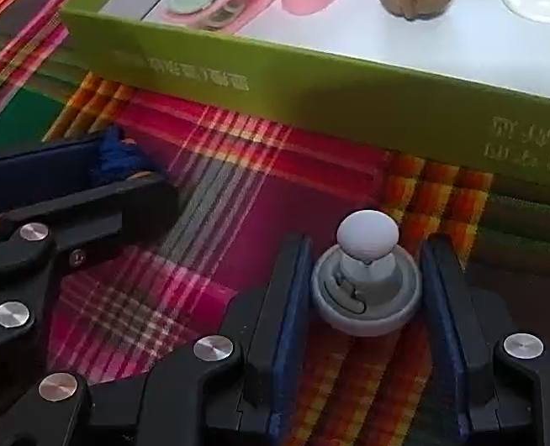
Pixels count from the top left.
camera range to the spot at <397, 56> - 16.9cm.
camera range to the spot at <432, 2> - 16.1cm.
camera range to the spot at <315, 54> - 12.8cm.
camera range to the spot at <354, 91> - 13.3cm.
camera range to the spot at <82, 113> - 18.9cm.
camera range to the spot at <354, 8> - 18.5cm.
